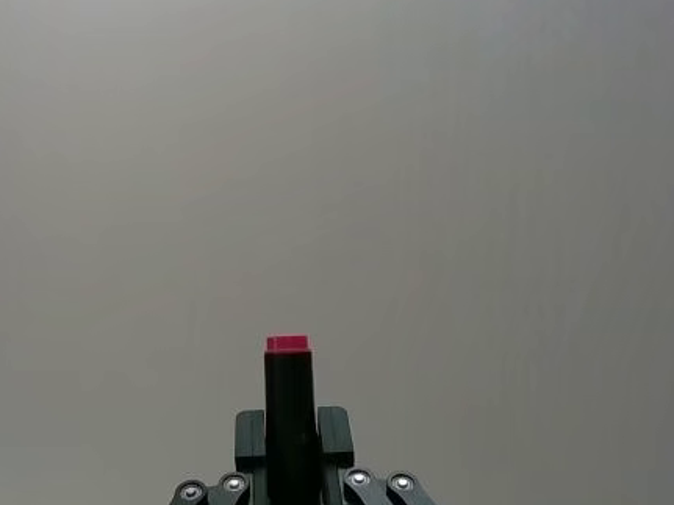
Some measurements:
### Where along the depth axis is the spot at (634, 433), counting from the camera, in metres?
0.330

### Give me the depth of the spot at (394, 311). Answer in metres.
0.378

### Say the depth of the spot at (337, 8). Answer in metres.
0.394

### What depth does the camera see the spot at (105, 83) at, in metres?
0.466

